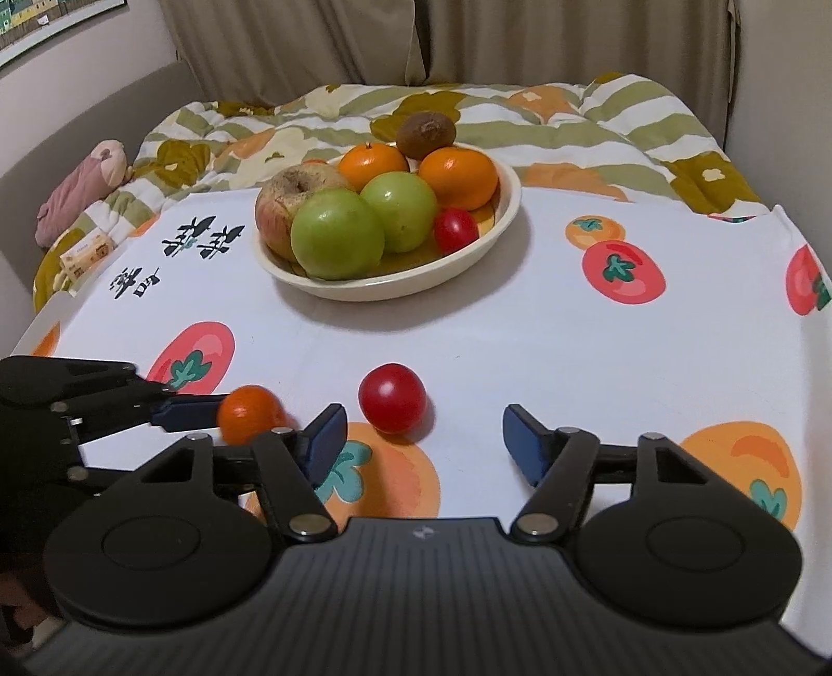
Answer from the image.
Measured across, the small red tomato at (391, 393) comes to 1.2in.
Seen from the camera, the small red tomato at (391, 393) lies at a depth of 6.7in.
